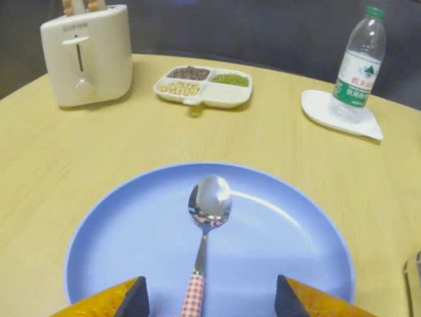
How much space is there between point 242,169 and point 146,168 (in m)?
0.104

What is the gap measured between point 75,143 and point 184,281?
243 mm

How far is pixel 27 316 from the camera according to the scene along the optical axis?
5.37 inches

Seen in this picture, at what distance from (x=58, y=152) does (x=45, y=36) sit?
0.668ft

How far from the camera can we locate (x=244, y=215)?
22.7 cm

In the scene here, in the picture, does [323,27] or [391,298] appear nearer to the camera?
[391,298]

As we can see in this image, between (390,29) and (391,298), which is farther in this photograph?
(390,29)

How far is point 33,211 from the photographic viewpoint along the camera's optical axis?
22.3cm

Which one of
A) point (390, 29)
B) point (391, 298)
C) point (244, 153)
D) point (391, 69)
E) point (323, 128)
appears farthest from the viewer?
point (391, 69)

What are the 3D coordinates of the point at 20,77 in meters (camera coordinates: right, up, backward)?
(-0.615, 0.316, -0.665)

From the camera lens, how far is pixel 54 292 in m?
0.161

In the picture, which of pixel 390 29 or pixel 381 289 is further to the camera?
pixel 390 29

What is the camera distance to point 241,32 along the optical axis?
59.0 cm

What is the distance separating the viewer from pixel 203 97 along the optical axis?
1.290 feet

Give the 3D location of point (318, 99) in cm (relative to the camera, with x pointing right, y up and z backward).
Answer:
(19.8, 12.8, -45.5)

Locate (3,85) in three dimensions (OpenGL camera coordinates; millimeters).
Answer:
(-665, 286, -633)

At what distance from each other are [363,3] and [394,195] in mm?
524

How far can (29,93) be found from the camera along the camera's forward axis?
1.457 feet

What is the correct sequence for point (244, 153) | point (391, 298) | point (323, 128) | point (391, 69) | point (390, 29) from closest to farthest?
1. point (391, 298)
2. point (244, 153)
3. point (323, 128)
4. point (390, 29)
5. point (391, 69)

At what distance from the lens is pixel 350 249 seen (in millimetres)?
206

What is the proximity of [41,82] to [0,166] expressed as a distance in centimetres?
30.9

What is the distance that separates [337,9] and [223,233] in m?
0.619

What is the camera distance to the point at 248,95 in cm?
41.0
